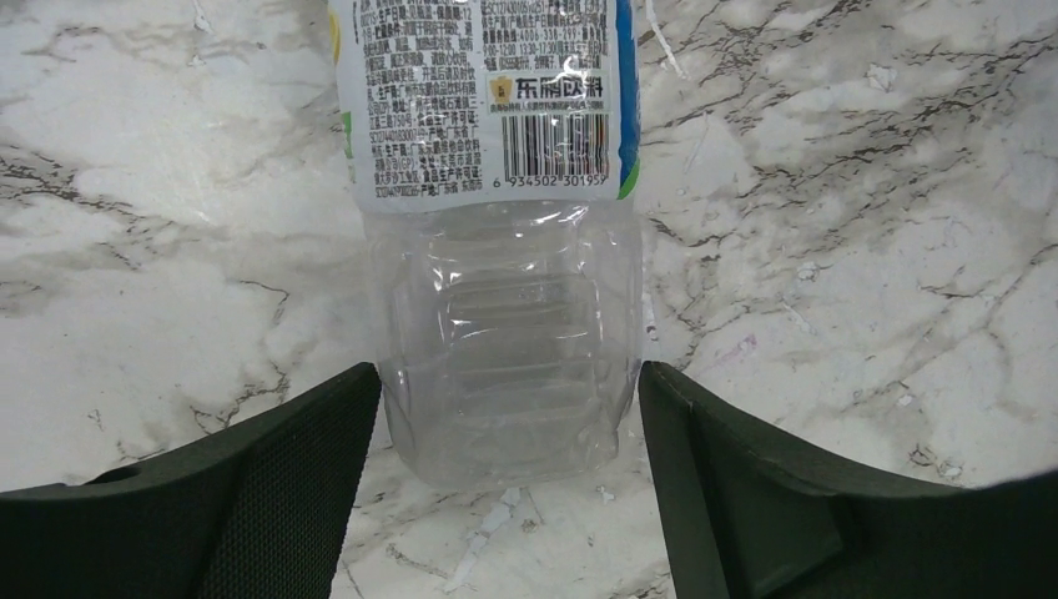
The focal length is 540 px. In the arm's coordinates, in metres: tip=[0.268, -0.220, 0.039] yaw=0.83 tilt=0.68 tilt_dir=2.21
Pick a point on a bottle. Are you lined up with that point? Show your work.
Bottle: at (527, 325)
Where the gripper would land if lowered straight down: (505, 367)
Error right in the picture ≈ 0.007 m
Error up in the picture ≈ 0.012 m
Picture right, in the arm's axes = (cos(yaw), sin(yaw)) = (cos(0.83), sin(0.83)) = (0.675, 0.738)
Picture up, in the arm's axes = (-sin(yaw), cos(yaw)) = (-0.738, 0.675)
Move = error right · picture right + error up · picture up = 0.007 · (0.675, 0.738) + 0.012 · (-0.738, 0.675) = (-0.004, 0.013) m
New position = tip + move = (0.268, -0.220) + (-0.004, 0.013) = (0.264, -0.207) m
Distance to move = √((-0.004)² + 0.013²) = 0.014 m
Lined up (within 0.02 m)? 0.014 < 0.02, so yes
